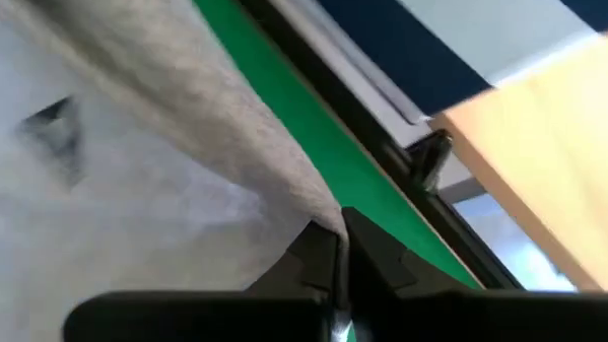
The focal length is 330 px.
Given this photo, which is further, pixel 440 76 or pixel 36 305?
pixel 440 76

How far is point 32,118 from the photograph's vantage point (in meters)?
0.20

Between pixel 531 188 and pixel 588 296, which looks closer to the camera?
pixel 588 296

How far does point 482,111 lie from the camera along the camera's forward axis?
386 millimetres

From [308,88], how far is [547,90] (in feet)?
1.20

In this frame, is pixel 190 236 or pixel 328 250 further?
pixel 190 236

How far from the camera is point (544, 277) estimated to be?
0.36 metres

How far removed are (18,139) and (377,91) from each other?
288mm

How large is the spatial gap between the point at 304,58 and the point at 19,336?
28.8 centimetres

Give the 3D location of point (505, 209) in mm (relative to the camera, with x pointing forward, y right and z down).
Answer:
(372, 231, 44)

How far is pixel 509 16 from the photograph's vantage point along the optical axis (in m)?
0.21

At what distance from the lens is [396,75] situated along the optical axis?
0.988 ft

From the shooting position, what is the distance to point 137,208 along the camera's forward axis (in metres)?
0.21

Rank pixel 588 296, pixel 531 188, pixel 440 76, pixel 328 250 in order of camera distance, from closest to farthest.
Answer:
pixel 588 296
pixel 328 250
pixel 440 76
pixel 531 188

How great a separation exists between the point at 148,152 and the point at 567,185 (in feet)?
1.58

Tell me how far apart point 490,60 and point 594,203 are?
33.8cm

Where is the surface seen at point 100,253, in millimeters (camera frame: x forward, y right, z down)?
(194, -122, 49)

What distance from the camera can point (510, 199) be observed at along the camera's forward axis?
372 millimetres

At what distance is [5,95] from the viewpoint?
0.20 meters

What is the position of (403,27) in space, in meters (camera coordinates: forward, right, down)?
(0.260, 0.079, -0.114)

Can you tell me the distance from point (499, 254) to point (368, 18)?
0.894 ft

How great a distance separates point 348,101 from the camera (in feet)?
1.06

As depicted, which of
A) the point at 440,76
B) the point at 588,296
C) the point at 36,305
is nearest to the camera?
the point at 588,296
